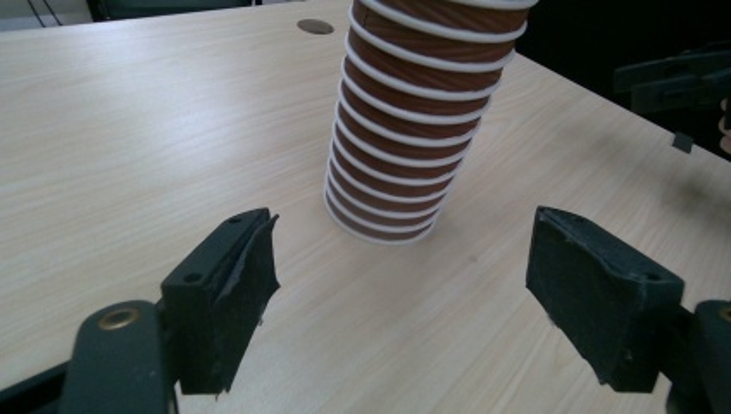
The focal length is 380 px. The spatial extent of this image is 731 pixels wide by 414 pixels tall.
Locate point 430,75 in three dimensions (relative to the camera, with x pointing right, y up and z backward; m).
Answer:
(0.030, 0.062, -0.175)

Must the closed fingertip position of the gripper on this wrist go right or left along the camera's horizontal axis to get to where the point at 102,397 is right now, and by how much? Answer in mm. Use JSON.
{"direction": "left", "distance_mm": 44}

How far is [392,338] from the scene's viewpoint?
216 mm

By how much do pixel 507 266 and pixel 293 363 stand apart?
16.3cm

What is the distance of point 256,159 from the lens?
0.299 metres

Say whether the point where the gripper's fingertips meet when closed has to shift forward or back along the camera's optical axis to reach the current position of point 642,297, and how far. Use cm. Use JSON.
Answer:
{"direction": "back", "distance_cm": 4.9}

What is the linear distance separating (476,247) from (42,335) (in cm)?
26.2

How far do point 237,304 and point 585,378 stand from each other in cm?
22.8

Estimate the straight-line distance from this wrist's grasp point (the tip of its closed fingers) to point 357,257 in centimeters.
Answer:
14.1

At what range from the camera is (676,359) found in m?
0.064

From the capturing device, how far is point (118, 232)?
0.231 m

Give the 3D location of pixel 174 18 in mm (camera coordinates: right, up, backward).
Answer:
(-229, 227, -445)

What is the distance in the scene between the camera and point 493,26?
0.162 m

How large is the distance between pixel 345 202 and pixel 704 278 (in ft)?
0.972

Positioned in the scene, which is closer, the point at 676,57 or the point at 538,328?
the point at 538,328

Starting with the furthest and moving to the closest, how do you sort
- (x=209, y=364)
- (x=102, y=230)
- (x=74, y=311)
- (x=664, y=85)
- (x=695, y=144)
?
(x=695, y=144) > (x=664, y=85) > (x=102, y=230) > (x=74, y=311) > (x=209, y=364)

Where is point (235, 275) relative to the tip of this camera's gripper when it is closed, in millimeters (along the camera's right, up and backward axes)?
(-36, -6, 38)

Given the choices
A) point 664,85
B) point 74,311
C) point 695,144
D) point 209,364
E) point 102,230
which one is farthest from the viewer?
point 695,144

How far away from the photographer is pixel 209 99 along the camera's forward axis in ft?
1.127

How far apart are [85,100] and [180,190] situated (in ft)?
0.452

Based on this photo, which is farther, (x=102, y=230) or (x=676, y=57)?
(x=676, y=57)

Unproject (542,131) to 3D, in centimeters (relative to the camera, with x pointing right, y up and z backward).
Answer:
(19.6, 8.4, -41.5)

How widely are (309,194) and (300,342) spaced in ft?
0.380

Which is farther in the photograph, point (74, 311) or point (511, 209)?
point (511, 209)

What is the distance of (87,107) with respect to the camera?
305 millimetres

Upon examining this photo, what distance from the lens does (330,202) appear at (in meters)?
0.268

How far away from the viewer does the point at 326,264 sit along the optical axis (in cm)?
24.3
